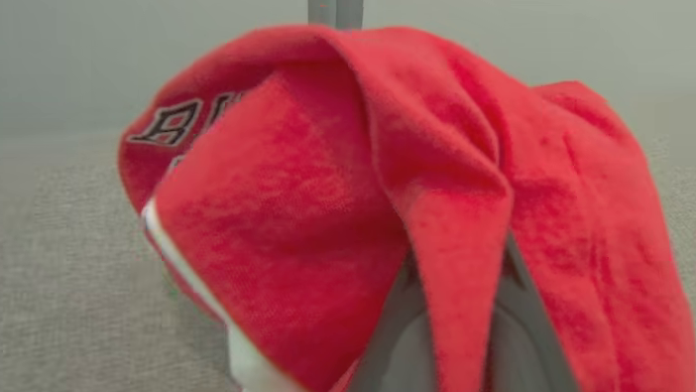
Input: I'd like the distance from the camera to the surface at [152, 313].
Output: 21.7 cm
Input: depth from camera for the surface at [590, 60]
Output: 72.2 cm
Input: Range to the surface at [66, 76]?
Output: 57.8 cm
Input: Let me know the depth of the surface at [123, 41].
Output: 56.3 cm
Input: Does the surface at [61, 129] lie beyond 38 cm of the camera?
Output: yes
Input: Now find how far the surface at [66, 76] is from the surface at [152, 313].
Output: 45.8 cm
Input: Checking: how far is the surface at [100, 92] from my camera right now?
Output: 59.8 cm
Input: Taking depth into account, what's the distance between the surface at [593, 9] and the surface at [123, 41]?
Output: 61.3 cm
